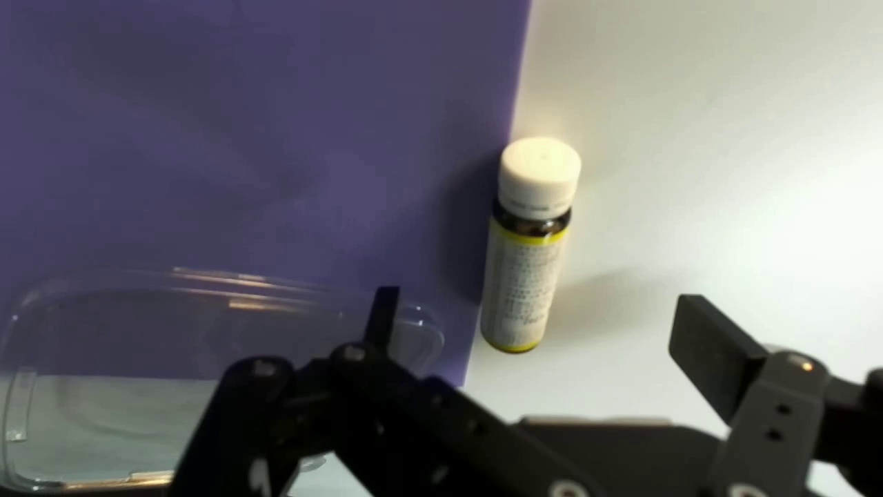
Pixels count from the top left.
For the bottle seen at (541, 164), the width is 23mm.
